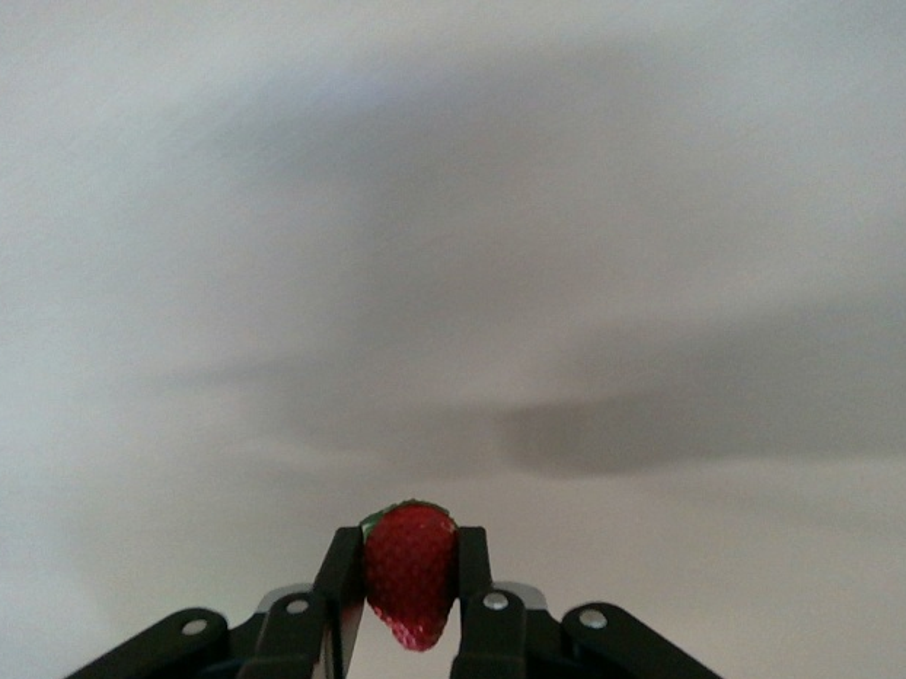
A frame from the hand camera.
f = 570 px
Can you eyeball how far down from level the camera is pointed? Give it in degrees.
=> About 59 degrees.
